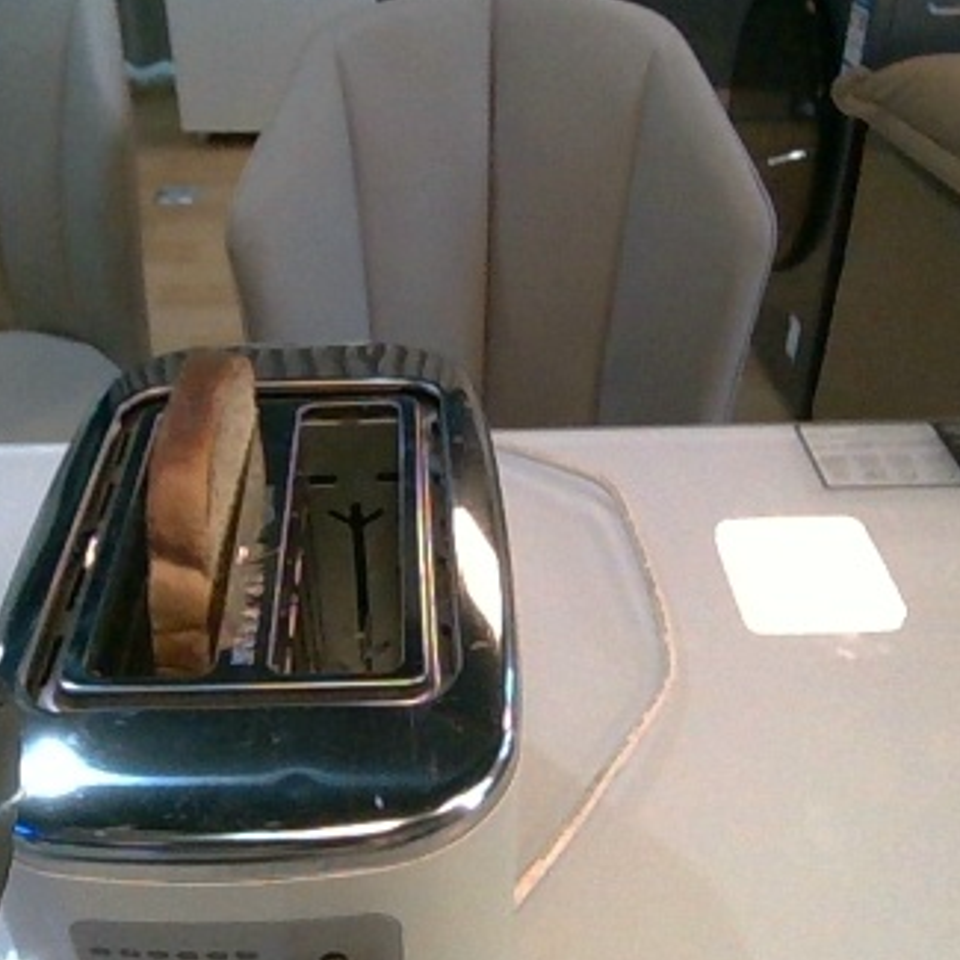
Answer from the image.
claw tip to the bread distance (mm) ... 270
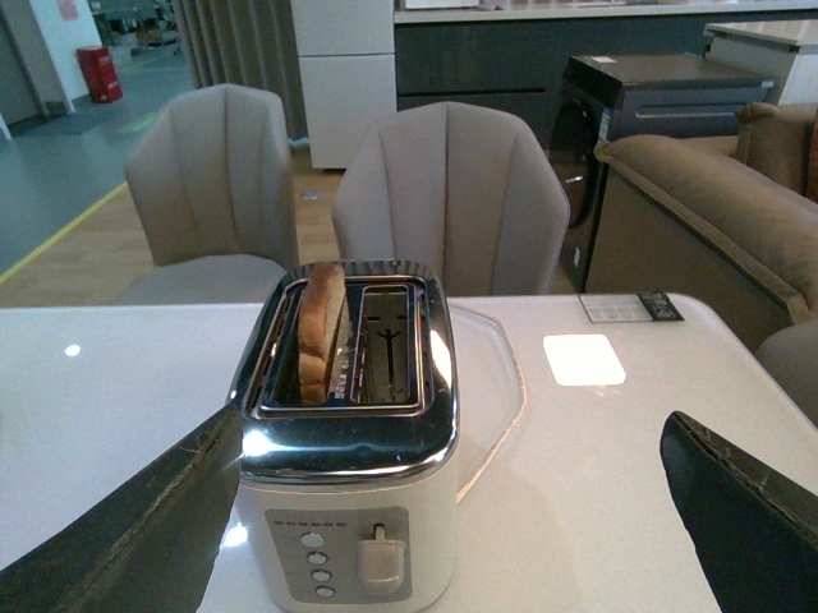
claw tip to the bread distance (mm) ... 264
